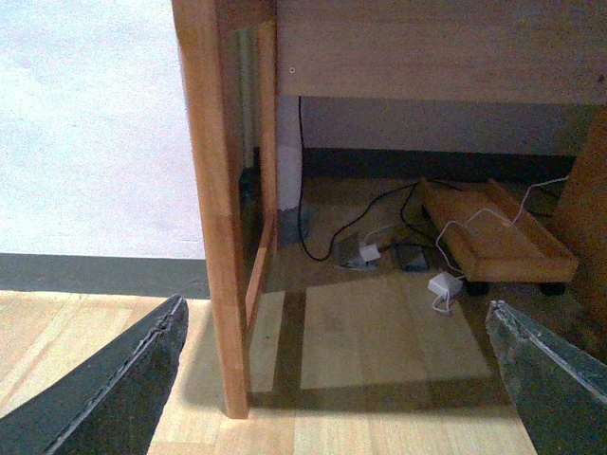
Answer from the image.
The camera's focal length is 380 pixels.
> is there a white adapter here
yes
